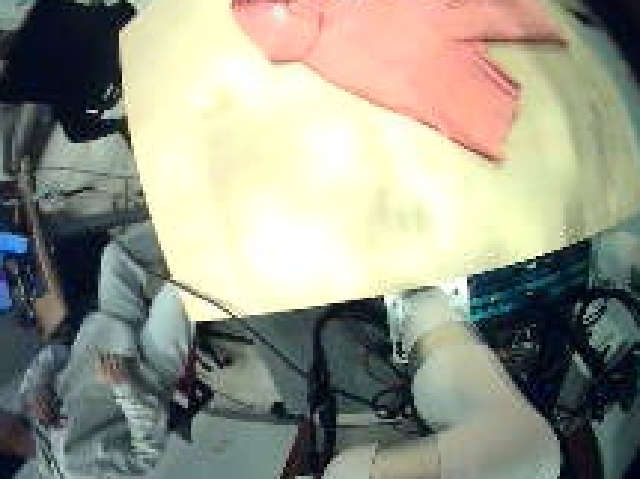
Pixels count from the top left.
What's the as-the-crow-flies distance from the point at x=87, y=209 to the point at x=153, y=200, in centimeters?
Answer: Straight line: 209.9 cm.
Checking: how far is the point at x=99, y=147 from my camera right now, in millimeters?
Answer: 1229 mm or so.
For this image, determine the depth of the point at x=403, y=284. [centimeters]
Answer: 30.1 cm from the camera.
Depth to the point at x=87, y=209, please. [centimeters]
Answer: Looks like 137.7 cm.
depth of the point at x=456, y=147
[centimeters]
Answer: 25.9 cm, roughly.
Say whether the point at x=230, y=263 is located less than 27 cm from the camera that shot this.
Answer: nope
